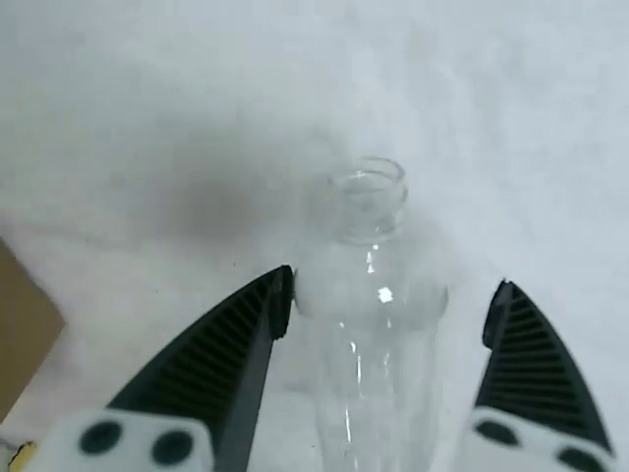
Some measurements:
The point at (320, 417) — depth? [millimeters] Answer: 184 mm
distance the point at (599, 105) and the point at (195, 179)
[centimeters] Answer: 11 cm
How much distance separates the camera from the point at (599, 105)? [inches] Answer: 5 in
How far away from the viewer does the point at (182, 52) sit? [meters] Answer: 0.11 m
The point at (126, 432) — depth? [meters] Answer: 0.07 m
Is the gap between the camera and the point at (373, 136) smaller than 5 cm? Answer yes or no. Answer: no
